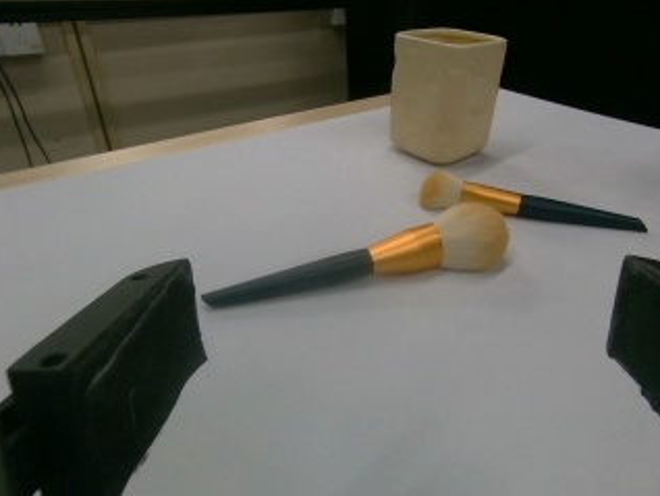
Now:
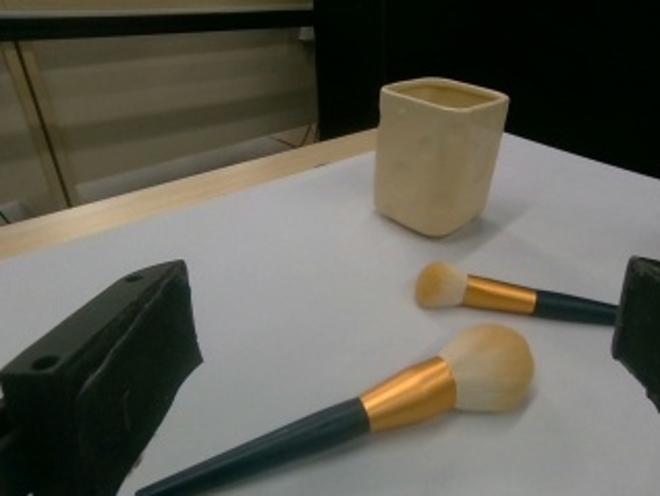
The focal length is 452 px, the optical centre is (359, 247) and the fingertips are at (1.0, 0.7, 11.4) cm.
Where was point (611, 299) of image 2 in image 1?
[592, 209]
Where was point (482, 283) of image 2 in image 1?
[476, 188]
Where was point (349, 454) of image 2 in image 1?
[355, 290]
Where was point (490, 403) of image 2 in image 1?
[470, 259]
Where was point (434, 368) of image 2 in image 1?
[427, 230]
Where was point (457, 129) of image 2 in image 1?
[458, 63]
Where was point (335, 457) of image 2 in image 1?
[343, 291]
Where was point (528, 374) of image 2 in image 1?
[503, 240]
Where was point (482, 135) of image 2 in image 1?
[481, 71]
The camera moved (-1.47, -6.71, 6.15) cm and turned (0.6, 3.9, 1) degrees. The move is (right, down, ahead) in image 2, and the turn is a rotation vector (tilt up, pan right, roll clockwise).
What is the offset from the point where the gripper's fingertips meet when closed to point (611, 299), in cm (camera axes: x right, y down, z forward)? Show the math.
Same point in image 1: (592, 209)
Lens distortion: small
With the camera's turn undone = (592, 209) rotated by (-0.6, -3.9, -1) degrees = (554, 211)
Disparity in y = 211 - 299 = -88 px
Pixels from centre = 211 - 247 = -36 px
Depth = (focal length · move down - pixels from centre · move ahead) / disparity = (452 · (-6.71) - (-36) · 6.15) / (-88) = (-3032.92 - (-221.4)) / (-88) = -2811.52 / (-88) = 31.9 cm
Right of the camera = (x - centre x) · depth / focal length = (611 - 359) · 31.9 / 452 = 17.8 cm
Down from the camera = (y - centre y) · depth / focal length = (299 - 247) · 31.9 / 452 = 3.7 cm
Offset = (right, down, depth) - fingertips = (17.8, 3.7, 31.9) - (1.0, 0.7, 11.4) = (16.8, 3.0, 20.5) cm
Would closing now pinch that exact spot? no
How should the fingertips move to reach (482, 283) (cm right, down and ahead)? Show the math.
Same point in image 1: (476, 188)
Lens distortion: small
With the camera's turn undone = (476, 188) rotated by (-0.6, -3.9, -1) degrees = (443, 192)
Disparity in y = 192 - 283 = -91 px
Pixels from centre = 192 - 247 = -55 px
Depth = (focal length · move down - pixels from centre · move ahead) / disparity = (452 · (-6.71) - (-55) · 6.15) / (-91) = (-3032.92 - (-338.25)) / (-91) = -2694.67 / (-91) = 29.6 cm
Right of the camera = (x - centre x) · depth / focal length = (482 - 359) · 29.6 / 452 = 8.1 cm
Down from the camera = (y - centre y) · depth / focal length = (283 - 247) · 29.6 / 452 = 2.4 cm
Offset = (right, down, depth) - fingertips = (8.1, 2.4, 29.6) - (1.0, 0.7, 11.4) = (7.1, 1.7, 18.2) cm
Would closing now pinch that exact spot? no
